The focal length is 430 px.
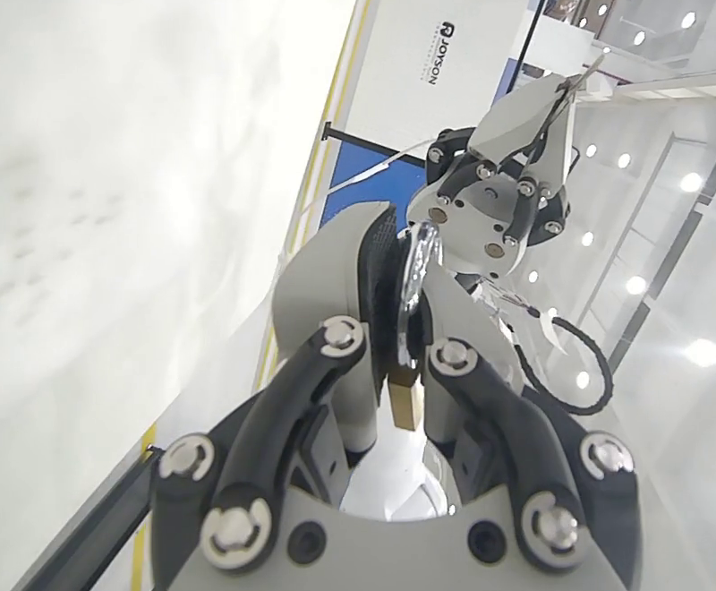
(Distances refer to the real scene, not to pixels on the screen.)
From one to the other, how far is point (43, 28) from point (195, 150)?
137 millimetres

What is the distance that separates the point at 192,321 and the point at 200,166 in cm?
16.9

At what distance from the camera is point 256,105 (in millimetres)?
343

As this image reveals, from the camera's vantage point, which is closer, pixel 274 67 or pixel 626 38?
pixel 274 67

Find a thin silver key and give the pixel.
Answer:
[593,67]

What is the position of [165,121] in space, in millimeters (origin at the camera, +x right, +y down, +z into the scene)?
(-109, -97, 241)

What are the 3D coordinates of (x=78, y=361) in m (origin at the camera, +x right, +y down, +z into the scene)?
(-0.162, 0.038, 0.267)

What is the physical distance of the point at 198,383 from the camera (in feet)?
8.478

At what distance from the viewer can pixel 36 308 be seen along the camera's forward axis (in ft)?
0.698

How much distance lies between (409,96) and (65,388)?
2.949 metres

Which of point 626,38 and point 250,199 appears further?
point 626,38

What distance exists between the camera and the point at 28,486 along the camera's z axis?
0.897 feet

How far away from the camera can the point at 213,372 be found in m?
2.773

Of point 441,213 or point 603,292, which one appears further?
point 603,292

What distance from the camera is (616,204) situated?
646.7cm

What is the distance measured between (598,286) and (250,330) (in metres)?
5.927

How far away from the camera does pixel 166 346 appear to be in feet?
1.255

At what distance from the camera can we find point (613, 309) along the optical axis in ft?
21.178
